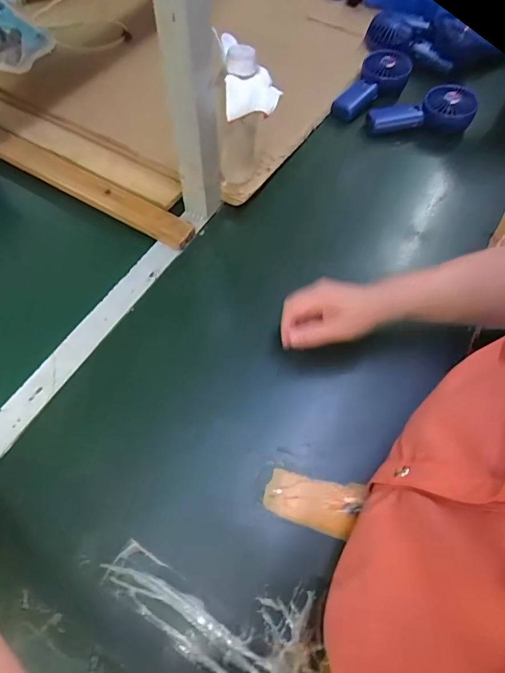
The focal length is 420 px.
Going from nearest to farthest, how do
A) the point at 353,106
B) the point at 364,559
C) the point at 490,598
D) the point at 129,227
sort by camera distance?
the point at 490,598, the point at 364,559, the point at 129,227, the point at 353,106

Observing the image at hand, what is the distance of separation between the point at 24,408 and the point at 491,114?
2.923 feet

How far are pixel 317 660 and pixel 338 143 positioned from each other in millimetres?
745

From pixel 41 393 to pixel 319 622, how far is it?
1.230 ft

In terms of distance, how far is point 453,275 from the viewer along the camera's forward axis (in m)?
0.454

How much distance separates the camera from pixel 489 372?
0.324m

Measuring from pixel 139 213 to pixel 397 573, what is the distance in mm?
537

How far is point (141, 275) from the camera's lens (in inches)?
22.73

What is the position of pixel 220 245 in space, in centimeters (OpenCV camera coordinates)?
(-5.0, -14.2, 65.3)

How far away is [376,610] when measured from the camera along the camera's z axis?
0.817ft

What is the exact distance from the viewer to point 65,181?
64.9cm

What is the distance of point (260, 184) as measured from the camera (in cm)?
63.6

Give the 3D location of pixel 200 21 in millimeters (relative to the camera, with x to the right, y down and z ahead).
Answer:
(-56, -335, 444)

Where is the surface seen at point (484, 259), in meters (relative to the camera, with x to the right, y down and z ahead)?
(0.250, -0.083, 0.451)

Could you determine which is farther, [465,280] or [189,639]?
[465,280]

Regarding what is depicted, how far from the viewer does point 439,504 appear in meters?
0.266

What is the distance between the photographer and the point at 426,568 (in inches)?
9.71

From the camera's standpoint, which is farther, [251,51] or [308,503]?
[251,51]

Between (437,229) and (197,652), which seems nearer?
(197,652)

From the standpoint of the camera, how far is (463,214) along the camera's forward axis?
0.798m

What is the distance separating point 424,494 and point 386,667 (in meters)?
0.102

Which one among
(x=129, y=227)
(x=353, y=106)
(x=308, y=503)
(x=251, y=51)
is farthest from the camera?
(x=353, y=106)

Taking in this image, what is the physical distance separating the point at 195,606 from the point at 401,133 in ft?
2.485
